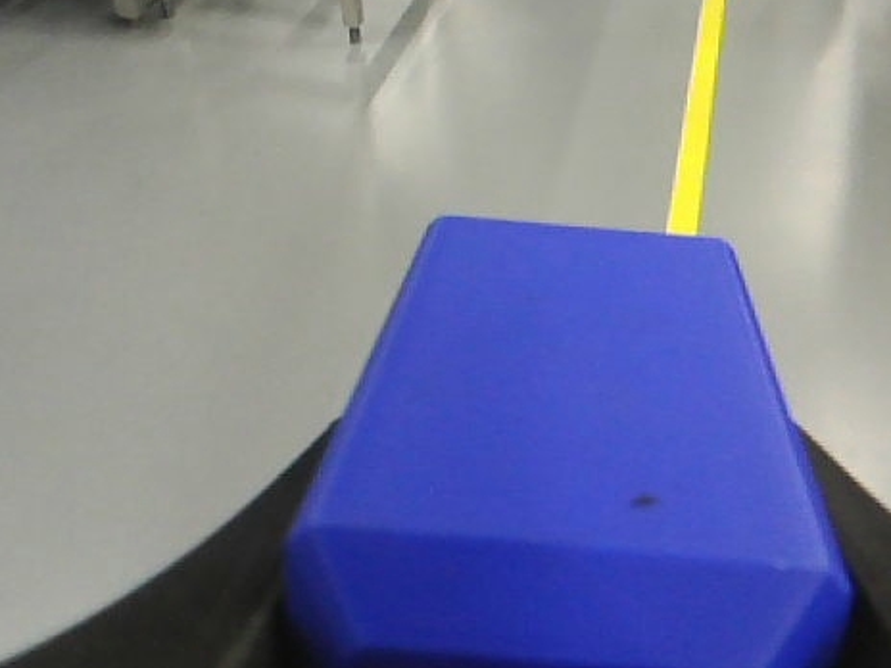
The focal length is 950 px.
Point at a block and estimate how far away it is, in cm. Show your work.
Pixel: (561, 540)
Edge pixels: (315, 480), (813, 480)
Size in pixels = 813 - 315 = 498 px
Physical size ≈ 4.6 cm
Distance = focal length * physical size / size in pixels = 950 * 4.6 / 498 = 8.8 cm
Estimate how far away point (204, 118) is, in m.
1.97
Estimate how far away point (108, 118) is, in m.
1.95
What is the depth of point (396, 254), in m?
1.68
